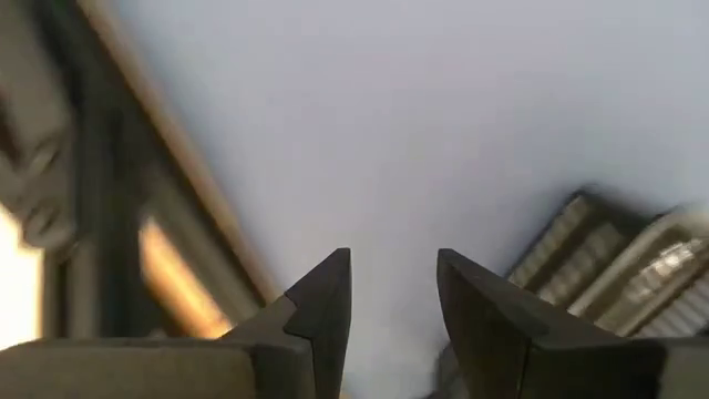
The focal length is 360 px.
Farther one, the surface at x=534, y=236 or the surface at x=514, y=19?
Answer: My answer is the surface at x=534, y=236.
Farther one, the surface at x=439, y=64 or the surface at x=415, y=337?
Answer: My answer is the surface at x=415, y=337.
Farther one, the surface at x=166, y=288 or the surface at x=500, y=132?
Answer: My answer is the surface at x=166, y=288.
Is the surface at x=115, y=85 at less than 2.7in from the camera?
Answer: Nope.
